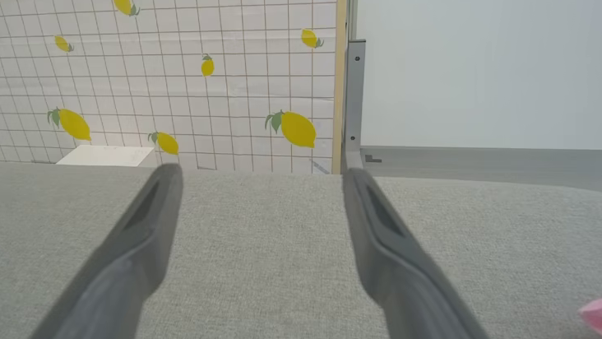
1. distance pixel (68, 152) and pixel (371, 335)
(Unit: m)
Somewhere around 1.04 m.
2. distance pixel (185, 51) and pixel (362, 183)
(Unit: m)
Somewhere around 0.87 m.
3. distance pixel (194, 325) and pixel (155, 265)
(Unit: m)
Somewhere around 0.21 m.
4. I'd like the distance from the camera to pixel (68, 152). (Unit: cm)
Around 105 cm.
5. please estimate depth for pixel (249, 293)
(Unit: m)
Maybe 0.29 m.
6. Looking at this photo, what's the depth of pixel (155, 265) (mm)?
Depth: 83 mm.
